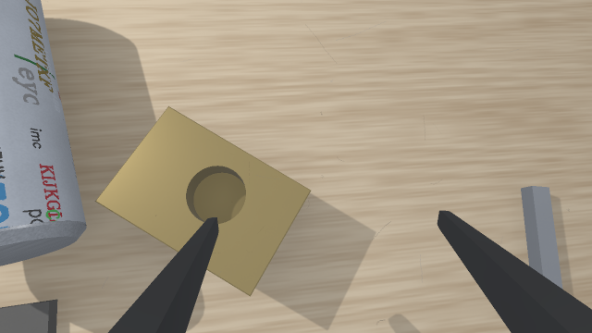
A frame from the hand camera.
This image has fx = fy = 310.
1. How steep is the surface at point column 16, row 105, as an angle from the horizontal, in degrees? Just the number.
55
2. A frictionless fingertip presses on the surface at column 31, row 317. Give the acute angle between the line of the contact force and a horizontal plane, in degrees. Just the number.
90
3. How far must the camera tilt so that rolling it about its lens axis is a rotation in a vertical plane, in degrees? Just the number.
75
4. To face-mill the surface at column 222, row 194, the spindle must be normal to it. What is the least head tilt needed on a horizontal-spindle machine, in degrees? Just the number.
90
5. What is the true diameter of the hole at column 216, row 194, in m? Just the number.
0.025
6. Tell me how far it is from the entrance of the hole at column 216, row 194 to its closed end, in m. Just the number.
0.014
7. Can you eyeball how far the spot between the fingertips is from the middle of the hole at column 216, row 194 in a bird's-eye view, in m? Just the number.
0.044
